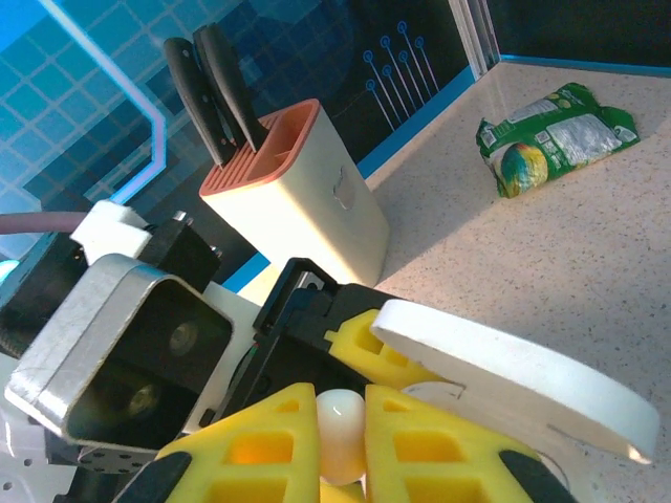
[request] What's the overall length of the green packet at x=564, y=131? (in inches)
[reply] 6.3 inches end to end.
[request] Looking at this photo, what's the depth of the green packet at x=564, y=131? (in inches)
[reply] The green packet at x=564, y=131 sits about 18.4 inches away.
